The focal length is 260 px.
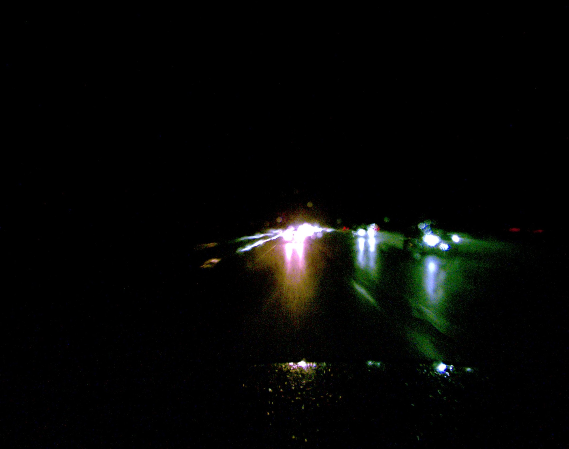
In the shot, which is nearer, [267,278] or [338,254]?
[267,278]

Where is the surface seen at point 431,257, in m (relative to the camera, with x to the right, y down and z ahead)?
(7.25, 1.61, 12.45)

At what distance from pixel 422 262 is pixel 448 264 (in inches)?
41.4

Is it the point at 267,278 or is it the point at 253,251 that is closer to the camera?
the point at 267,278

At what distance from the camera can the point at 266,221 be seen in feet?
239

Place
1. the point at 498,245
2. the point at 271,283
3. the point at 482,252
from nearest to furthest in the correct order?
the point at 271,283
the point at 482,252
the point at 498,245

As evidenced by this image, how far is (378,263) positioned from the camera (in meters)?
10.9

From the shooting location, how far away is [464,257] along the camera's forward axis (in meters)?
11.9

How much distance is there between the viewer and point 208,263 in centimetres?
1348

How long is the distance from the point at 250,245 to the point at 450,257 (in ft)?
58.2

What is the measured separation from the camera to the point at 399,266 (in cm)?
1015

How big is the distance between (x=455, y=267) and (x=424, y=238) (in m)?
5.96

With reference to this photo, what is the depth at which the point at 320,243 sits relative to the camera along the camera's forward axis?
25.7 meters

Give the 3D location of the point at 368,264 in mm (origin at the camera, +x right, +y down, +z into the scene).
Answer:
(3626, 1709, 10969)

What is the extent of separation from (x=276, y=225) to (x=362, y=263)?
65139 millimetres

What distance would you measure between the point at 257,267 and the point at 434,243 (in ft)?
34.6

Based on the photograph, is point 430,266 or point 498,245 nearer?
point 430,266

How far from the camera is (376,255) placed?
1387 cm

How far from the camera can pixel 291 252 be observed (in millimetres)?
17288

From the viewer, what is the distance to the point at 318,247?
21.0 metres

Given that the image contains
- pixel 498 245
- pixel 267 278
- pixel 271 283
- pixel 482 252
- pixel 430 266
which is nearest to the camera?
pixel 271 283

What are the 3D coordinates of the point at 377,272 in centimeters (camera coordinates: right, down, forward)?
(327, 169, 888)

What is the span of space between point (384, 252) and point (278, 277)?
9106 mm
